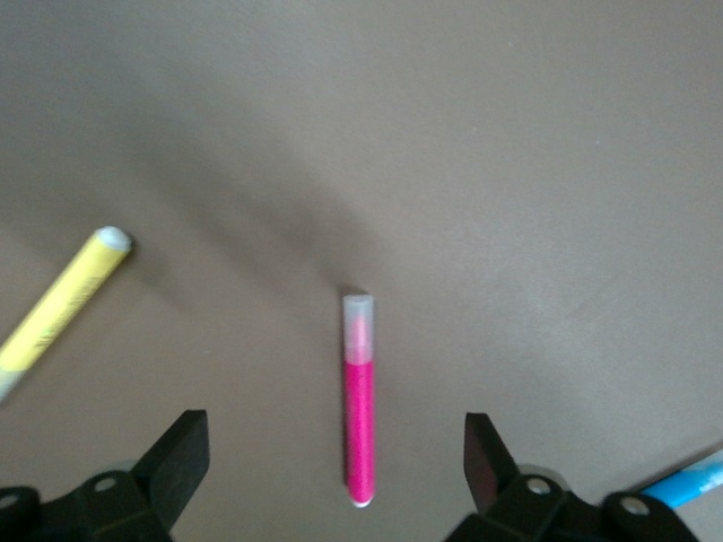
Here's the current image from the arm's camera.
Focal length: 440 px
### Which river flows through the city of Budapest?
The Danube

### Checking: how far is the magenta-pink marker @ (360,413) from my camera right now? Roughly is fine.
245 mm

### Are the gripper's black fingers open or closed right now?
Open, spread apart

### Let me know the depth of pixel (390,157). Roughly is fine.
211 mm

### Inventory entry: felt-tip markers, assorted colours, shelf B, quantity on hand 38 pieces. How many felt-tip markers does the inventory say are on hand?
38 pieces

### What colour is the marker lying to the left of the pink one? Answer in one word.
Yellow

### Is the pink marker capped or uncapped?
The pink marker is capped with a translucent cap.

